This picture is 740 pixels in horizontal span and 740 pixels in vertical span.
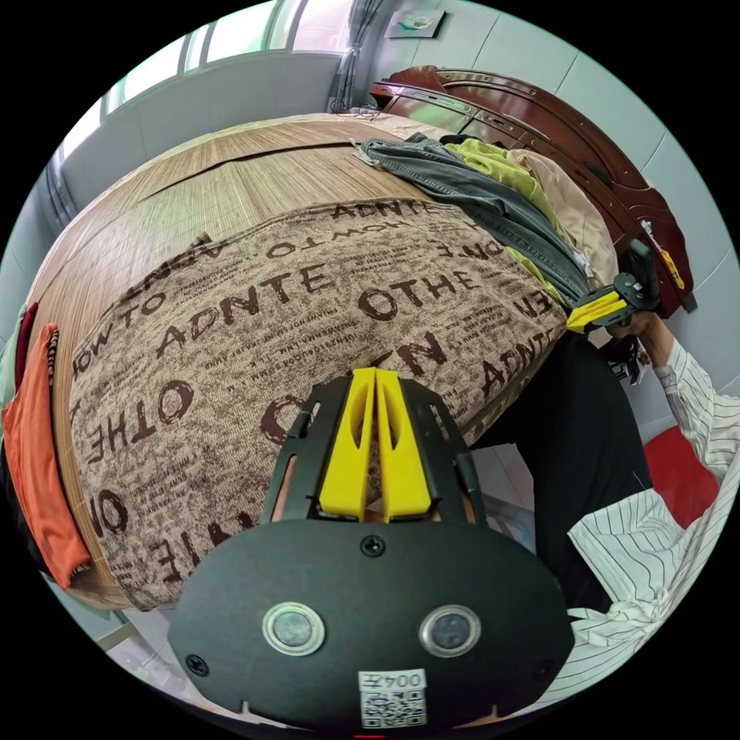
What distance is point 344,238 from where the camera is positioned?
10.62 inches

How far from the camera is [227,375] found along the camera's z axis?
0.170m

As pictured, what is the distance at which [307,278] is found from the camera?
227 mm

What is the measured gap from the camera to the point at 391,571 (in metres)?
0.042

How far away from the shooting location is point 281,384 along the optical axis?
0.570 ft

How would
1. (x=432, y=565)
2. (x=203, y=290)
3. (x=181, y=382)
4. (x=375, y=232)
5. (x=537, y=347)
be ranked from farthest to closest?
(x=375, y=232), (x=537, y=347), (x=203, y=290), (x=181, y=382), (x=432, y=565)

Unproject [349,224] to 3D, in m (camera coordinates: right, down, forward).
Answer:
(-0.035, -0.240, 0.294)

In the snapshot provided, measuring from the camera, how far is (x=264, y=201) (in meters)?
0.323

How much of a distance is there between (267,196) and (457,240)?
394 mm

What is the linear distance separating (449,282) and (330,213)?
22.2 centimetres

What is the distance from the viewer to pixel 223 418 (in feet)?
0.504

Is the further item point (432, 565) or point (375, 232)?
point (375, 232)

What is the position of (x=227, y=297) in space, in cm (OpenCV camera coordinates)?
(-16.2, -9.0, 20.3)

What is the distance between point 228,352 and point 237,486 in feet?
0.396

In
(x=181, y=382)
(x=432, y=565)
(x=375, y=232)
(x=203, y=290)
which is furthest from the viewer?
(x=375, y=232)

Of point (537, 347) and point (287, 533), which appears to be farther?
point (537, 347)

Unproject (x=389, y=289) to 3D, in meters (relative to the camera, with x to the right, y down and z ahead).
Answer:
(0.021, -0.101, 0.239)

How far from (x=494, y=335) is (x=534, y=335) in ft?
0.256

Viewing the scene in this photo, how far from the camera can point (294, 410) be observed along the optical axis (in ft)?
0.545

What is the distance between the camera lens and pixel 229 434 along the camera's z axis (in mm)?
149

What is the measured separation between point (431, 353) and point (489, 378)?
0.071 m

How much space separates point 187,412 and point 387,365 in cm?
18.8

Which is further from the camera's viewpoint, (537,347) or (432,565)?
(537,347)
